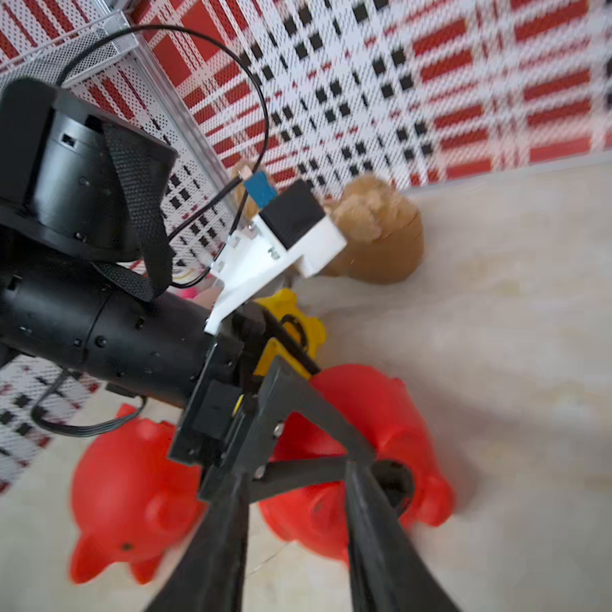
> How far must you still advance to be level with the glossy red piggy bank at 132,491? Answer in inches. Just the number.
4.4
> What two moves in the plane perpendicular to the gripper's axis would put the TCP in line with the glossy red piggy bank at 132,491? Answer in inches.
4.9 left / 6.0 down
